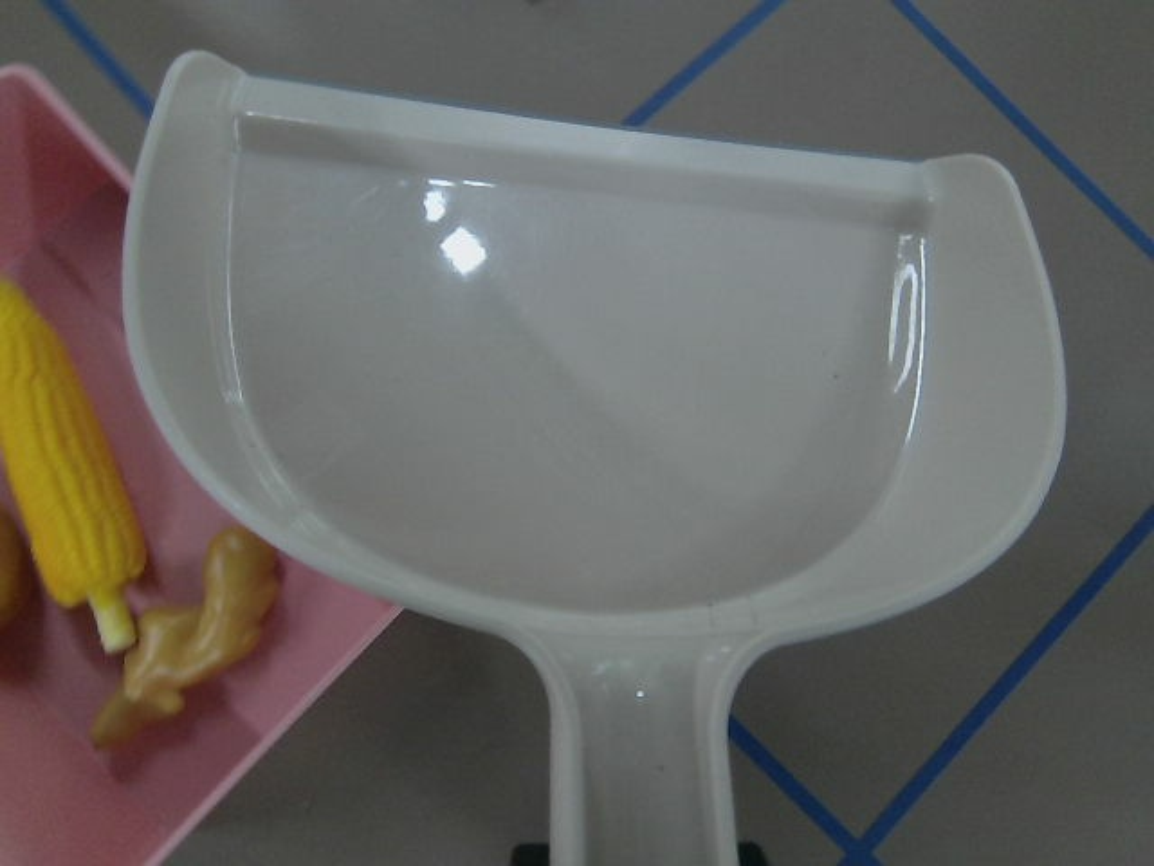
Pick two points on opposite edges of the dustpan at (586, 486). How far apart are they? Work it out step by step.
Actual size ≈ 17.4 cm
Edge pixels: (164, 430), (1009, 542)
Size in the image = sqrt((1009 - 164)^2 + (542 - 430)^2) = 852 px
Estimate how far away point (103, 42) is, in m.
0.497
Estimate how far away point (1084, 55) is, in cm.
50.6
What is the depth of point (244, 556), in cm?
41.5
